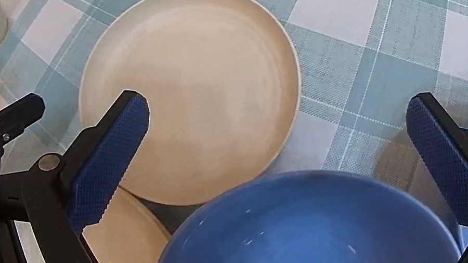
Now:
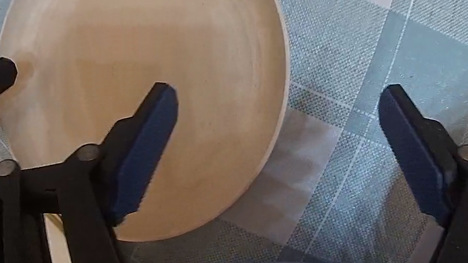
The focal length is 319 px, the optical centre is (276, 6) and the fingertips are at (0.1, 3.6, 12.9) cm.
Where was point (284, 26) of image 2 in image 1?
[297, 62]
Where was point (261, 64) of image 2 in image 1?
[282, 84]
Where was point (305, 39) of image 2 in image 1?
[309, 69]
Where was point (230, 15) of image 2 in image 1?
[260, 56]
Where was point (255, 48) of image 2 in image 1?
[277, 75]
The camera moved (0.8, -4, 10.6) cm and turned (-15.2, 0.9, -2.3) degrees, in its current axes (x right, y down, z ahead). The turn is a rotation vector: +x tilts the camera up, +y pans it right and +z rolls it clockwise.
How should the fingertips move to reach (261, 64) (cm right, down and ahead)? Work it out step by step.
Match in image 1: (282, 84)
Lens distortion: small
Corrected for the turn = (282, 84) rotated by (15.2, -0.9, 2.3) degrees = (275, -2)
Parallax in y = -2 − 64 = -66 px
Pixels from centre = -2 − 6 = -8 px
Depth = (focal length × move down − pixels from centre × move ahead) ÷ parallax = (319 × (-4) − (-8) × 10.6) ÷ (-66) = (-1276 − (-84.8)) ÷ (-66) = -1191.2 ÷ (-66) = 18.0 cm
Right of the camera = (x − centre x) × depth ÷ focal length = (261 − 276) × 18.0 ÷ 319 = -0.8 cm
Down from the camera = (y − centre y) × depth ÷ focal length = (64 − 6) × 18.0 ÷ 319 = 3.3 cm
From the fingertips = (right, down, depth) − fingertips = (-0.8, 3.3, 18.0) − (0.1, 3.6, 12.9) = (-0.9, -0.3, 5.1) cm
Would the fingertips close on that exact spot? no
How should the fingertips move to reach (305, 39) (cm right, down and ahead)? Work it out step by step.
Match in image 1: (309, 69)
Lens distortion: small
Corrected for the turn = (309, 69) rotated by (15.2, -0.9, 2.3) degrees = (303, -15)
Parallax in y = -15 − 39 = -54 px
Pixels from centre = -15 − 6 = -21 px
Depth = (focal length × move down − pixels from centre × move ahead) ÷ parallax = (319 × (-4) − (-21) × 10.6) ÷ (-54) = (-1276 − (-222.6)) ÷ (-54) = -1053.4 ÷ (-54) = 19.5 cm
Right of the camera = (x − centre x) × depth ÷ focal length = (305 − 276) × 19.5 ÷ 319 = 1.8 cm
Down from the camera = (y − centre y) × depth ÷ focal length = (39 − 6) × 19.5 ÷ 319 = 2.0 cm
From the fingertips = (right, down, depth) − fingertips = (1.8, 2.0, 19.5) − (0.1, 3.6, 12.9) = (1.7, -1.6, 6.6) cm
Would the fingertips close on that exact spot? no
